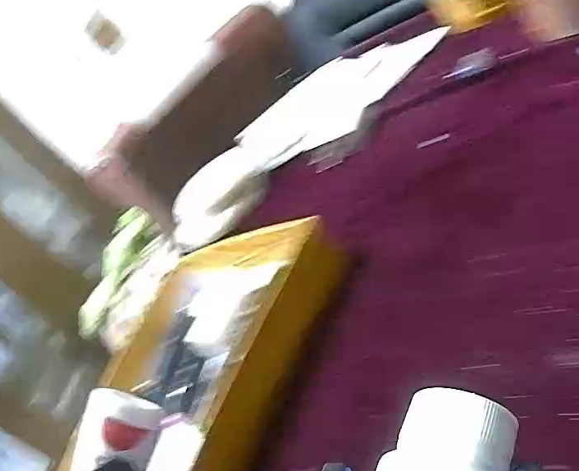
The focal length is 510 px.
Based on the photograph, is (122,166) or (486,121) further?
(122,166)

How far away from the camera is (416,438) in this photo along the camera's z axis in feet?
0.330

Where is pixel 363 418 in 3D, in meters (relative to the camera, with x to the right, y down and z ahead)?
(0.036, 0.092, 0.240)

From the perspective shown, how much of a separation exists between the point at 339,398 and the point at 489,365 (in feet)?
0.295

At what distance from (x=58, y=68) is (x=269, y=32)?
164.5 cm

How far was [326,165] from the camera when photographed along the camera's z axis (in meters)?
0.504

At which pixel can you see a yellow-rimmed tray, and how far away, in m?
(266, 363), 0.301 m

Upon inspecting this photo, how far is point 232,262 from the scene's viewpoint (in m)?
0.444

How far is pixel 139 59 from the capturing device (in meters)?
2.488

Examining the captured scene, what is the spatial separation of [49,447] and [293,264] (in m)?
2.986

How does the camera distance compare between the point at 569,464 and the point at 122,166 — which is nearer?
the point at 569,464

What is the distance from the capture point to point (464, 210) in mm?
299

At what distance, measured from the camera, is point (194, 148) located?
1593 millimetres

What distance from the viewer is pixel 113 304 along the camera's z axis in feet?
7.647

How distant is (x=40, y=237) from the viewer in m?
2.933

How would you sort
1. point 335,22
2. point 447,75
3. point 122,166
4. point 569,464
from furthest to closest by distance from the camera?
point 335,22, point 122,166, point 447,75, point 569,464

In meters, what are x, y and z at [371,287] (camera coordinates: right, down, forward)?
(0.051, 0.033, 0.313)

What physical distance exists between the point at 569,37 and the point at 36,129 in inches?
135.19
